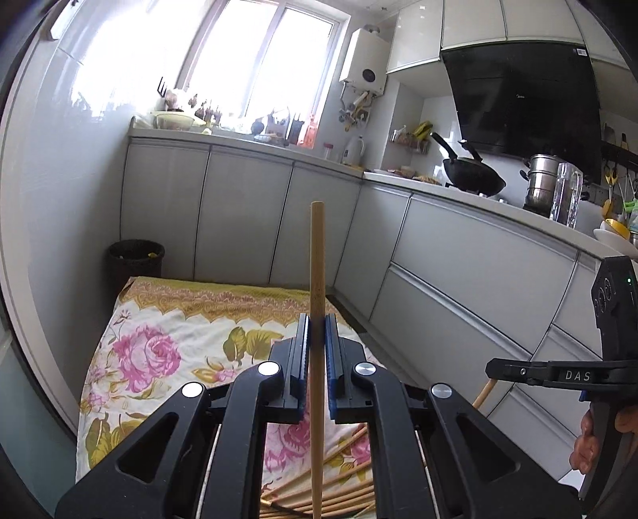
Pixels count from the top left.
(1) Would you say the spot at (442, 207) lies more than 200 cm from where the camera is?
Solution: no
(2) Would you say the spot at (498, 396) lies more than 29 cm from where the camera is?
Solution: yes
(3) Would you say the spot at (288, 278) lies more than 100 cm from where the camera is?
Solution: yes
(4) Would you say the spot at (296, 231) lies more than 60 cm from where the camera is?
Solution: yes
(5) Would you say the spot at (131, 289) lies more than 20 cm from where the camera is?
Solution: yes
